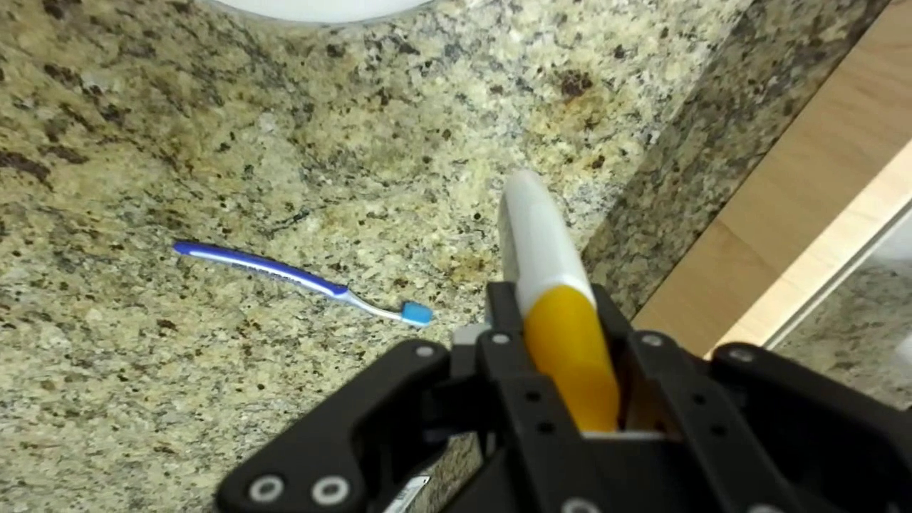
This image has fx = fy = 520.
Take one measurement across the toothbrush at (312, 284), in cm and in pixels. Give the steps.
Physical size ≈ 18.7 cm
Endpoints: (174, 243), (430, 319)
Size in the image = sqrt((430 - 174)^2 + (319 - 243)^2) = 267 px
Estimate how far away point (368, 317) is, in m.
0.405
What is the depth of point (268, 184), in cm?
32.3
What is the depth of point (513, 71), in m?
0.308
